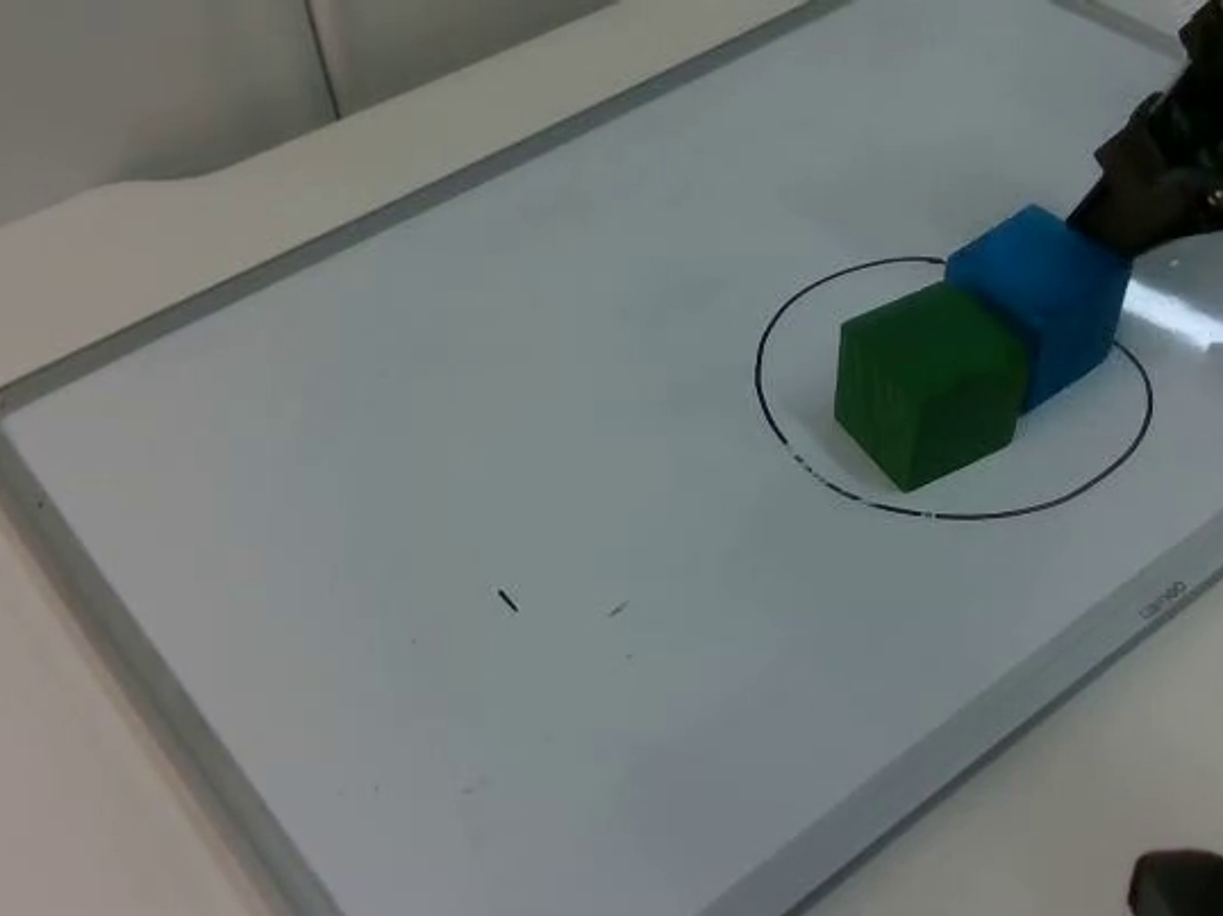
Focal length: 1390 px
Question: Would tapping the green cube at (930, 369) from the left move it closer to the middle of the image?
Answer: no

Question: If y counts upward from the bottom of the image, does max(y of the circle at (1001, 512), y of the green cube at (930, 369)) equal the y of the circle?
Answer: no

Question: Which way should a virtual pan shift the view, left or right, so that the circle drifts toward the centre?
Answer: right

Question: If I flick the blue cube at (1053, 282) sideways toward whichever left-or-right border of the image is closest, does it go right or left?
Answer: right

